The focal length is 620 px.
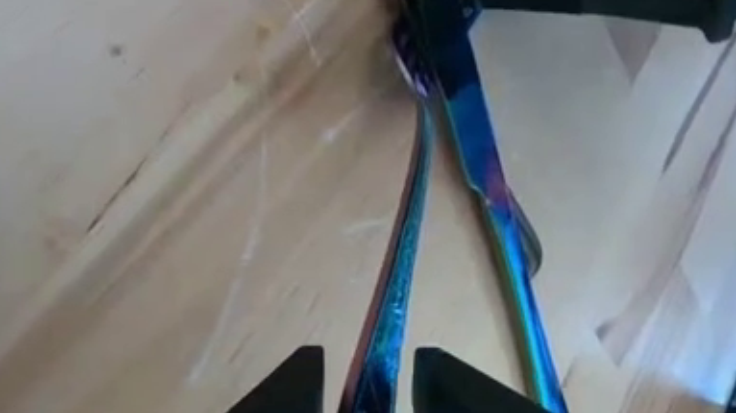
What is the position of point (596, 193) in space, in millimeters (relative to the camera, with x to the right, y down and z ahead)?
(96, -5, 278)

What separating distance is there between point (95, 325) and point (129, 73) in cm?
5.9

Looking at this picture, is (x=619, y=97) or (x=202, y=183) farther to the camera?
(x=619, y=97)

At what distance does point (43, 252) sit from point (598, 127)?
0.23m

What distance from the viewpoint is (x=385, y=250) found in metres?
0.19

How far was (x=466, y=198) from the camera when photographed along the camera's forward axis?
222 mm

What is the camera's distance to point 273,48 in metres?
0.17

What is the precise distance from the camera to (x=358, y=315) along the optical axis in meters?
0.19

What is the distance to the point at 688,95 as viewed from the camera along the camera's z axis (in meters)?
0.34

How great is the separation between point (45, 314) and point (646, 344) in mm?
270

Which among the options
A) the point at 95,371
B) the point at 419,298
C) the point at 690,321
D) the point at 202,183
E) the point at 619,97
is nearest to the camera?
the point at 95,371

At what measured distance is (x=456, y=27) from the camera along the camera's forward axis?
21.2cm

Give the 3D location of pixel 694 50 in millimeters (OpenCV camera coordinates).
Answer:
(165, -78, 347)

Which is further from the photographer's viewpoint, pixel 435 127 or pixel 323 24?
pixel 435 127

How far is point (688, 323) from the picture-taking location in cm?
33.3

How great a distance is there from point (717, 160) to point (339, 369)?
0.28m

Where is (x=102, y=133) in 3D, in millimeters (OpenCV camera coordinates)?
(-61, -17, 138)

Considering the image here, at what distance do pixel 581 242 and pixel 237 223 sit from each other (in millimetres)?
164

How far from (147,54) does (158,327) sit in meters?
0.07

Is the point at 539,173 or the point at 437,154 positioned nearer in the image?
the point at 437,154

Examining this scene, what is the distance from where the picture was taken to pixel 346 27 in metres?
0.19

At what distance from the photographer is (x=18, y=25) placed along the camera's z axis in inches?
4.98

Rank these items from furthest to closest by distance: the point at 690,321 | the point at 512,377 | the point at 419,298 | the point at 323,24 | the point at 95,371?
1. the point at 690,321
2. the point at 512,377
3. the point at 419,298
4. the point at 323,24
5. the point at 95,371
